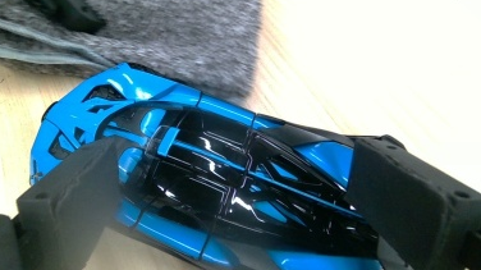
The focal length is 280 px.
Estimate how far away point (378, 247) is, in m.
0.082
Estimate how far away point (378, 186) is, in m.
0.072
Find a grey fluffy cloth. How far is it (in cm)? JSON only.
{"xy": [181, 30], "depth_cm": 14.7}
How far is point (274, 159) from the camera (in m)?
0.103
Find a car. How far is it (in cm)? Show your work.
Location: (233, 175)
Opposite edges: (192, 261), (237, 106)
Apparent size = sqrt((237 - 192)^2 + (261 - 106)^2) = 161 px
Actual size: about 6.1 cm
Depth = focal length * actual size / apparent size = 280 * 6.1 / 161 = 10.6 cm
